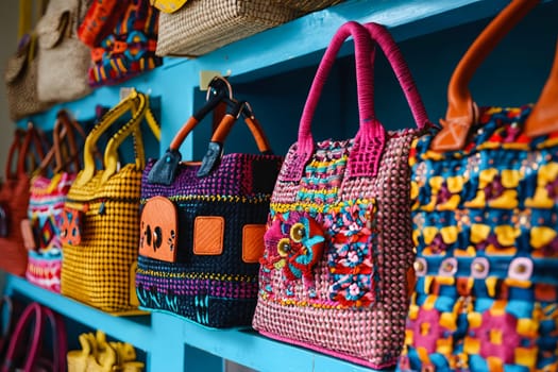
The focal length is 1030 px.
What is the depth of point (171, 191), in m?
1.799
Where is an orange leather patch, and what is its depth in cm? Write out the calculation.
Pixel: (159, 230)
Edge pixels: (158, 197), (159, 259)
Size in the image = √((159 - 158)² + (259 - 197)²) = 62 px
Actual size ≈ 10.9 cm
Distance from the camera = focal length × actual size / size in the image = 1030 × 10.9 / 62 = 181.1 cm
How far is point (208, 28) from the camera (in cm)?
177.0
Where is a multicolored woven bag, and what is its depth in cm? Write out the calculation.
Pixel: (206, 229)
Edge pixels: (189, 318), (240, 103)
Size in the image = √((240 - 189)² + (318 - 103)²) = 221 px
Actual size ≈ 36.8 cm
Distance from the camera = focal length × actual size / size in the image = 1030 × 36.8 / 221 = 171.5 cm
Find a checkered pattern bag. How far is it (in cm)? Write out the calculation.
Pixel: (106, 219)
Edge pixels: (94, 304), (134, 91)
Size in the image = √((134 - 94)² + (304 - 91)²) = 217 px
Actual size ≈ 43.1 cm
Distance from the camera = focal length × actual size / size in the image = 1030 × 43.1 / 217 = 204.6 cm
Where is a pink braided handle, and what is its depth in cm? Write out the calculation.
Pixel: (400, 72)
Edge pixels: (373, 22), (427, 125)
Size in the image = √((427 - 373)² + (125 - 22)²) = 116 px
Actual size ≈ 16.7 cm
Distance from the camera = focal length × actual size / size in the image = 1030 × 16.7 / 116 = 148.3 cm
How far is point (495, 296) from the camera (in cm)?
124.2
